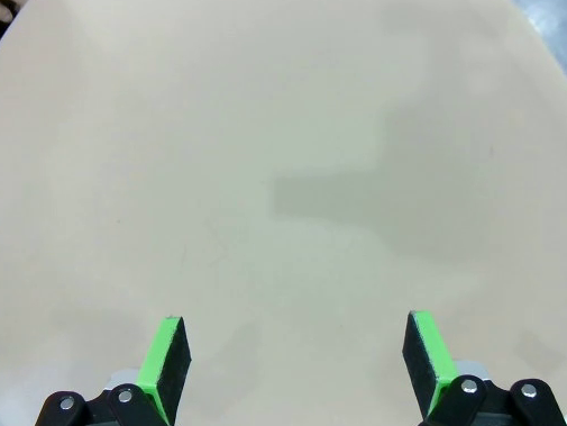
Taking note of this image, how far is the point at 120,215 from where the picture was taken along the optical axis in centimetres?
30.6

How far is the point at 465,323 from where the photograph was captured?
270 millimetres

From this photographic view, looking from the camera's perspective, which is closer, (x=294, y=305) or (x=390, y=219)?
(x=390, y=219)

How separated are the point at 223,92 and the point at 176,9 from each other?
75mm

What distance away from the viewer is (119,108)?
0.946ft

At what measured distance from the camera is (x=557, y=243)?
24.5 centimetres

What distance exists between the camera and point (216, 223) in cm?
29.1

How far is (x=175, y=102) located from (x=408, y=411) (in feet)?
0.980

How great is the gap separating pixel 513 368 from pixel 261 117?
0.270 meters

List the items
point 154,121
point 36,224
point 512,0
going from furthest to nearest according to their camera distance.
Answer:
point 36,224, point 154,121, point 512,0

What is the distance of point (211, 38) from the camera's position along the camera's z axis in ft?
0.868

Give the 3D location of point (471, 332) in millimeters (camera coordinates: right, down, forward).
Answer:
(138, 88, 271)

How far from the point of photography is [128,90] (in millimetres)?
284

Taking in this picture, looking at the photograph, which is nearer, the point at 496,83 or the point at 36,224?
the point at 496,83

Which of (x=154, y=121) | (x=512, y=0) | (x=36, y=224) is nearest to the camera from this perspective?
(x=512, y=0)

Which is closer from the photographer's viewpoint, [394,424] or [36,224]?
[394,424]

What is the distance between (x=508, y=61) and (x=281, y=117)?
0.159 metres

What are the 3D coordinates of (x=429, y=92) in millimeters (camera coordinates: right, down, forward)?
(94, -77, 245)

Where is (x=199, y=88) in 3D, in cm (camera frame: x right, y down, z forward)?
(-5.9, -8.7, 27.4)

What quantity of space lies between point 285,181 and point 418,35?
0.434 ft

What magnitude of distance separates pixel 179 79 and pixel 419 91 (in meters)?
0.166

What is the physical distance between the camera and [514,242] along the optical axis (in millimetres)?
252

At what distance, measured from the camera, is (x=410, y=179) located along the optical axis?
25.9 cm
